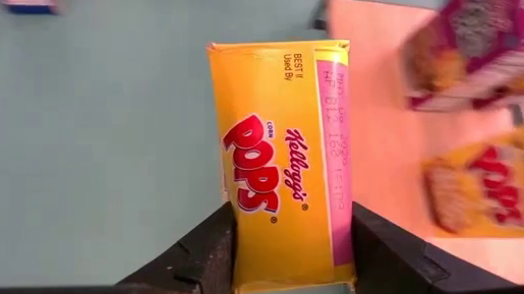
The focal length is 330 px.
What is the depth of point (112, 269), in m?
0.27
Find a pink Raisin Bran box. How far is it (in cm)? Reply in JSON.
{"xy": [501, 32], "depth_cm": 22.6}
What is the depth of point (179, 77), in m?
0.32
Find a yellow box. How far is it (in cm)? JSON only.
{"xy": [510, 184], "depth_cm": 22.3}
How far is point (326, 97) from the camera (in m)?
0.09
